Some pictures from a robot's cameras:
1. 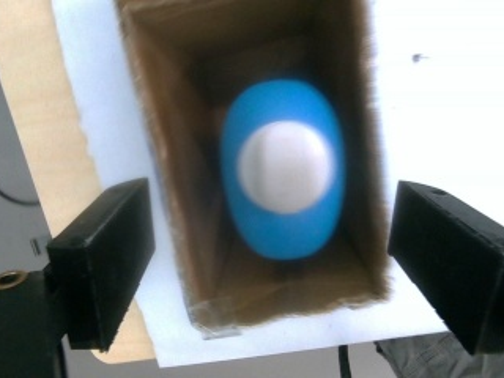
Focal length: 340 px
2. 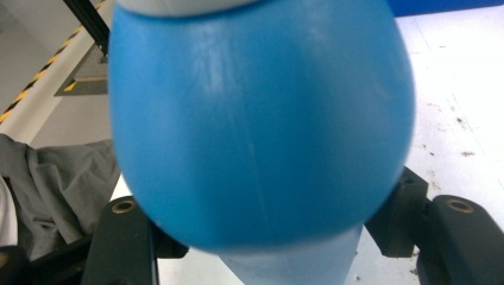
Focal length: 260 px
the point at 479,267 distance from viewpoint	5.0 cm
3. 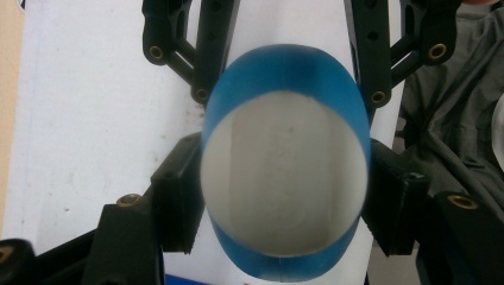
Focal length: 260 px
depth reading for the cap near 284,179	6.0 cm
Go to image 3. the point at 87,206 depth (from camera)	35.5 cm
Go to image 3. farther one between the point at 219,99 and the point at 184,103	the point at 184,103
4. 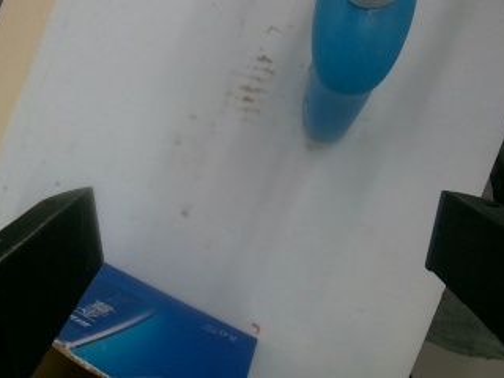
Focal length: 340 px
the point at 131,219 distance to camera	36.4 cm
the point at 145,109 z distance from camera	37.1 cm
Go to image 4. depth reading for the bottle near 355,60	19.0 cm
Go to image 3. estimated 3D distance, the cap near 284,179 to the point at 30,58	44.3 cm
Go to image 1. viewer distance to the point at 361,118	15.3 cm
